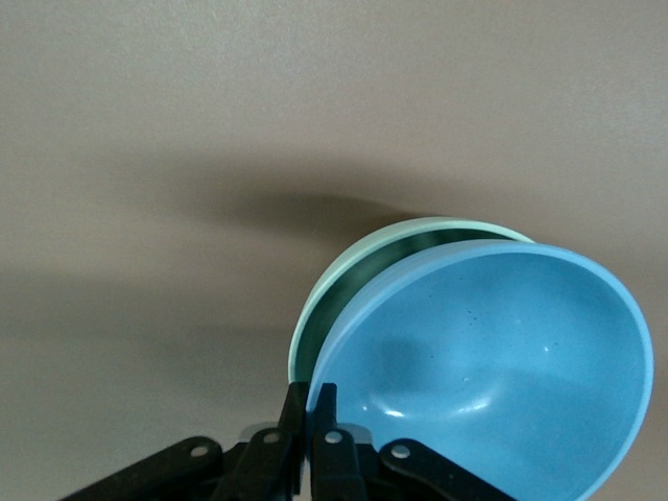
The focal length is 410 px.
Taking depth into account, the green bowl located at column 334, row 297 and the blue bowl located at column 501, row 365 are 83 millimetres apart.
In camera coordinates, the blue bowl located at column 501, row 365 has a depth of 186 millimetres.
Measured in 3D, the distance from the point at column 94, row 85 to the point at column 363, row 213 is 131 millimetres.
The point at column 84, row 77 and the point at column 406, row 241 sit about 156 millimetres from each other.
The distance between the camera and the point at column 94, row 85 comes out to 170 millimetres.
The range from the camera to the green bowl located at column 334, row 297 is 190 millimetres.
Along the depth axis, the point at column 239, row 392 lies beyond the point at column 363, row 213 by 36 millimetres.
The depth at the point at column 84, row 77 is 168 millimetres.
